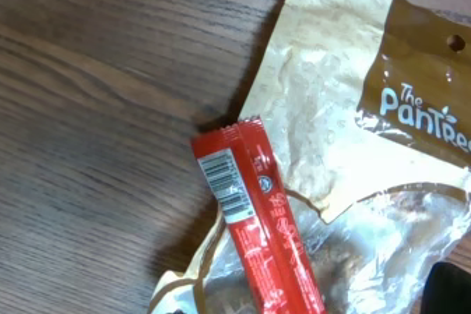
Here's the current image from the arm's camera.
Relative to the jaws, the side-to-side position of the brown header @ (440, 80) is 11.5 cm right.
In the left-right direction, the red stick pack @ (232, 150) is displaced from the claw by 2.7 cm right.
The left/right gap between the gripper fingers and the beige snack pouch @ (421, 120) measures 10.6 cm right.
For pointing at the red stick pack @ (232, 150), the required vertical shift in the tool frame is down.
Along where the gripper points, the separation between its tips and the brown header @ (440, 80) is 11.3 cm.
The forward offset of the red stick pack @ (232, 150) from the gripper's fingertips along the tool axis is 10.6 cm.
